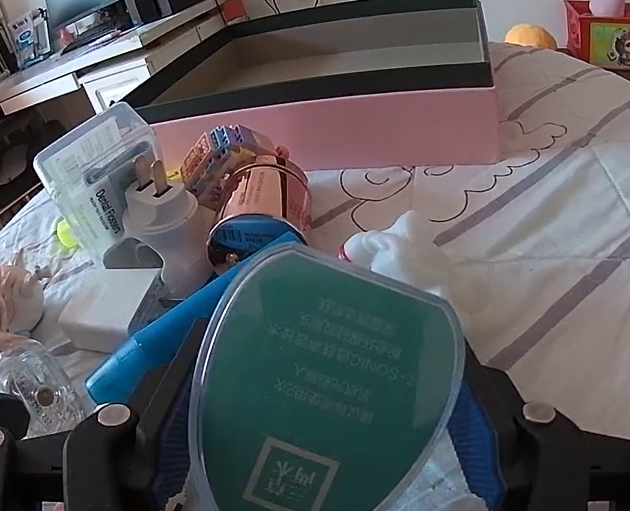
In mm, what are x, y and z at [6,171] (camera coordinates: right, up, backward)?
(-1288, 321, -1511)

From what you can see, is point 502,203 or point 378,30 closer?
point 502,203

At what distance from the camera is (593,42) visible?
0.933 m

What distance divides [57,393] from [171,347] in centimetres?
5.5

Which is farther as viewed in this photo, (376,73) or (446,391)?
(376,73)

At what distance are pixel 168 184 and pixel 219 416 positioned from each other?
141mm

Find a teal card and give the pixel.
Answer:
(324,395)

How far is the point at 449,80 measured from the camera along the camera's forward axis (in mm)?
211

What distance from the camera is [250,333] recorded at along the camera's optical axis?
91mm

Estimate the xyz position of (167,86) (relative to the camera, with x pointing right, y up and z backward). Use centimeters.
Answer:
(-13.7, 15.3, -37.3)

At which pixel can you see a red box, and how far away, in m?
(624, 42), 0.889 m

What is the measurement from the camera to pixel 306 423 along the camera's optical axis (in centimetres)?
8.5

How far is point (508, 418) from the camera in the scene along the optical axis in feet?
0.246

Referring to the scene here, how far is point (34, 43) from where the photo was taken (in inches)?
68.29

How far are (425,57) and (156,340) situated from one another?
0.350 metres

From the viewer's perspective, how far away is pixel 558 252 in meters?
0.171

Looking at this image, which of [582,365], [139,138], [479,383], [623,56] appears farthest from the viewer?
[623,56]

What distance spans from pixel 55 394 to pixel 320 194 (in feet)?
0.567

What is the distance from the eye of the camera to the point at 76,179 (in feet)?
0.605

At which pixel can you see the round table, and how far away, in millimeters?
(620, 229), 167 millimeters
